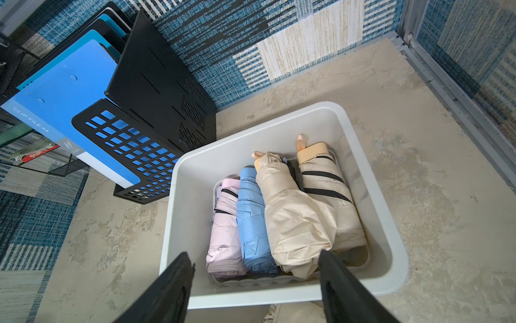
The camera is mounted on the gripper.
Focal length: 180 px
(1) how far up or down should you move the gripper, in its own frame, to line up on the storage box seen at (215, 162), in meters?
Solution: It's 0.07 m down.
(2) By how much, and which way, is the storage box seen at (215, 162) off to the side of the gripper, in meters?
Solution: 0.08 m left or so.
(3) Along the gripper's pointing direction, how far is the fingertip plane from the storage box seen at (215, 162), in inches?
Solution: Still 10 in.
